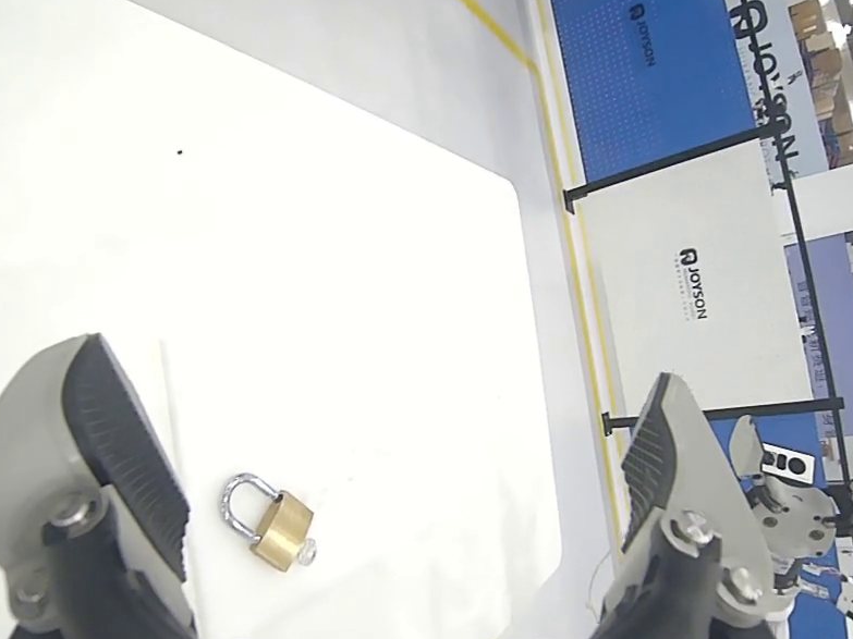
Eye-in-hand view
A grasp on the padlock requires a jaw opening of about 4.2 centimetres.
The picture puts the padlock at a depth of 36.1 centimetres.
